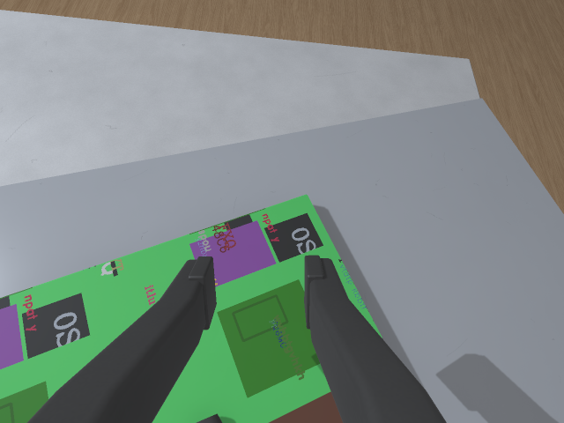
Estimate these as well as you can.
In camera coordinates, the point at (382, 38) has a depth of 139 centimetres.
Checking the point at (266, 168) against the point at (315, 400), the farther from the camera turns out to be the point at (266, 168).
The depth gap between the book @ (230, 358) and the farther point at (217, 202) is 5 centimetres.
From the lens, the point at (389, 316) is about 21 centimetres away.
